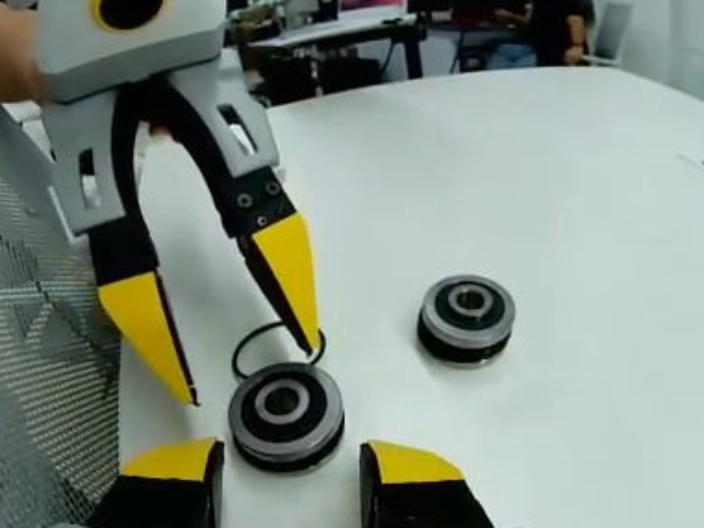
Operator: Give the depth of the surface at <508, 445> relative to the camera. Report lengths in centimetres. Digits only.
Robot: 12.9
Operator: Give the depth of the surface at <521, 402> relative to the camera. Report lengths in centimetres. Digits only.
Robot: 14.4
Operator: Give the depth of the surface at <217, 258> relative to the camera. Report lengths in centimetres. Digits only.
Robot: 24.4
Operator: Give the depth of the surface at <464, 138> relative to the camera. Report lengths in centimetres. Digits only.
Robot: 38.3
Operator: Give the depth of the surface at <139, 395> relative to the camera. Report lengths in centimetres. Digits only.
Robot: 15.7
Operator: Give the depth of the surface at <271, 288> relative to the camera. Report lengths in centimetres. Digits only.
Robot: 14.1
